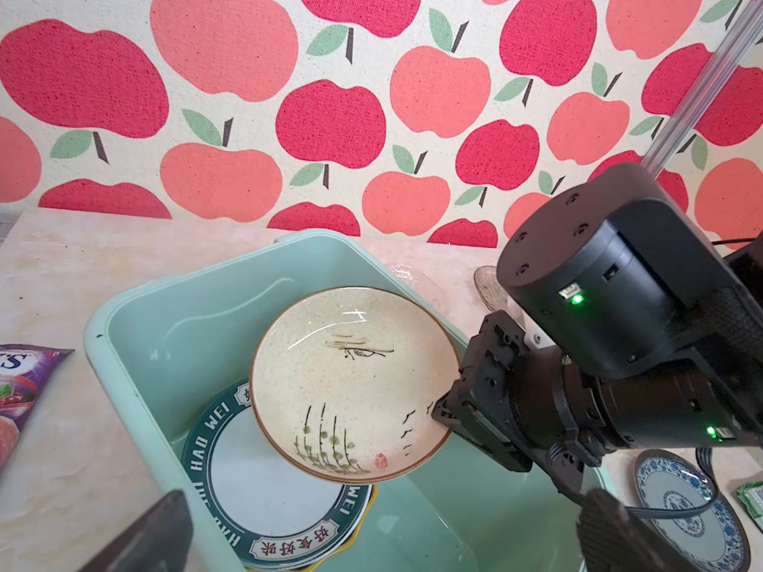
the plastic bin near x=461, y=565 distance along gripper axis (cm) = 18.5
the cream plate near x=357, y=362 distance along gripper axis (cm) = 23.6
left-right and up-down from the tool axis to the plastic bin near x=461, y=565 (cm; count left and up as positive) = (-8.1, -34.7)
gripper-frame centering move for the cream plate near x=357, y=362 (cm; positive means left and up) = (2.3, -14.0)
